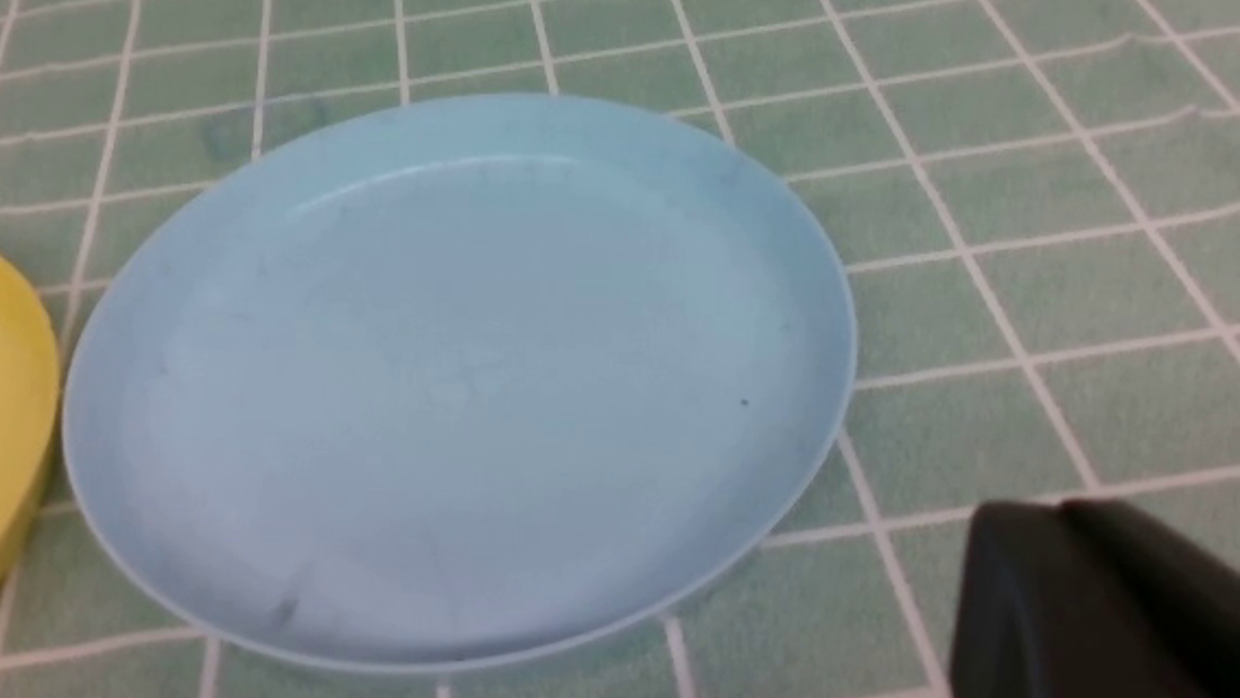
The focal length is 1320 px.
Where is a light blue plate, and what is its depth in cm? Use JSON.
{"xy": [480, 373], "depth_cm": 33.3}
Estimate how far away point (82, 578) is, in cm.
30.0
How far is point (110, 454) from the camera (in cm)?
31.5
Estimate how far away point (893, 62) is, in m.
0.414
